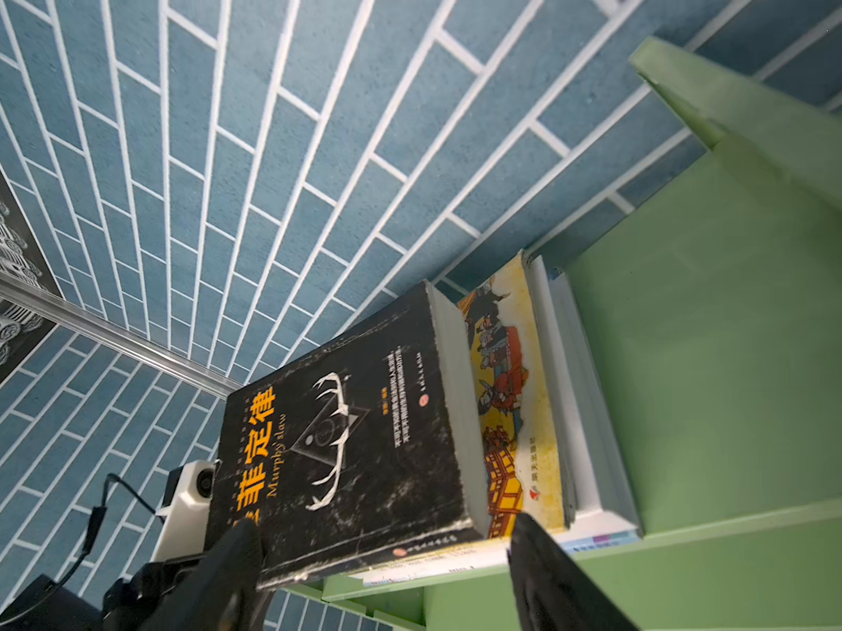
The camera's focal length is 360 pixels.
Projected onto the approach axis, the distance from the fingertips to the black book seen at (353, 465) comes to 0.096 m.
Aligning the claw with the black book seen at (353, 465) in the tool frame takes 0.014 m to the left and 0.079 m down.
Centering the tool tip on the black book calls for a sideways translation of 0.014 m to the left.
